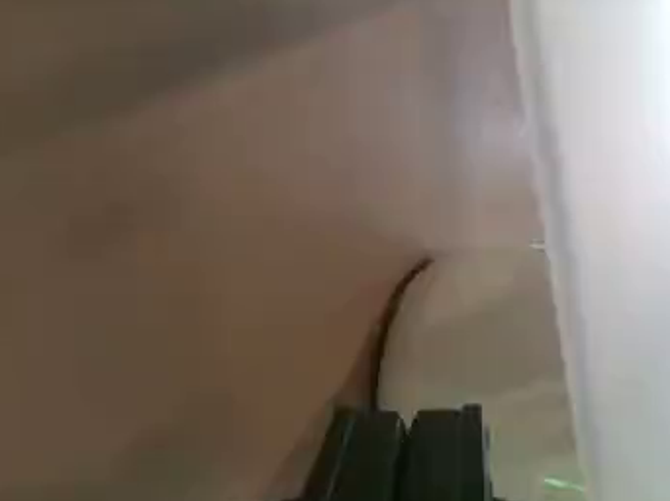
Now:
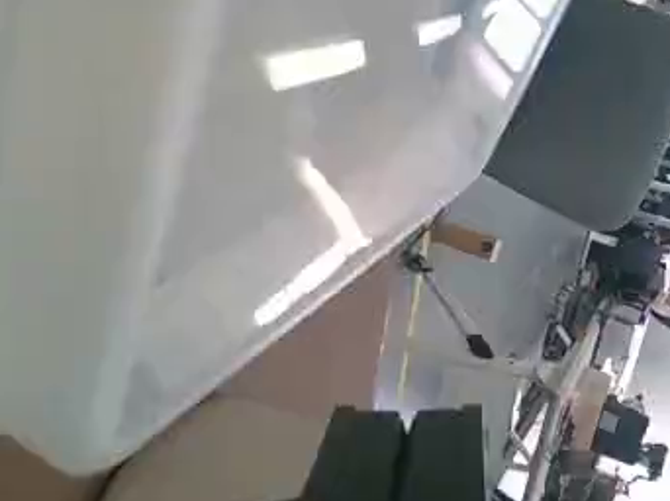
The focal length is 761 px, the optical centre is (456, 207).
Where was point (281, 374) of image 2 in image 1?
[478, 248]
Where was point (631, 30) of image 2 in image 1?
out of view
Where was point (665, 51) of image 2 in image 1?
out of view
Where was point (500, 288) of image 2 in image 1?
hidden
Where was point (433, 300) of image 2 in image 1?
hidden
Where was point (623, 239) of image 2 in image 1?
hidden
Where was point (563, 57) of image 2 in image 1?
out of view
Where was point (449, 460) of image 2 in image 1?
on the gripper
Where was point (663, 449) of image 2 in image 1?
out of view
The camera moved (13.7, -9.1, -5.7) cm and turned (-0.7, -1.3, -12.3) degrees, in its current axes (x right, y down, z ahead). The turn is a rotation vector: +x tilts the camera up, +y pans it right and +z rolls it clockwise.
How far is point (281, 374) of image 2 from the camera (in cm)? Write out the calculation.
In image 1: (478, 248)
Lens distortion: small
With the camera's turn undone = (478, 248) rotated by (0.7, 1.3, 12.3) degrees = (487, 244)
Shift in x = 487 − 281 = 206 px
Pixels from centre = 487 − 456 = 31 px
Depth = (focal length × move right − pixels from centre × move ahead) / shift = (761 × 13.7 − 31 × (-5.7)) / 206 = (10425.7 − (-176.7)) / 206 = 10602.4 / 206 = 51.5 cm
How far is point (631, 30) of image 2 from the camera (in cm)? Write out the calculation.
In image 1: out of view, so can't triangulate
Depth by eye ≈ 126.2 cm
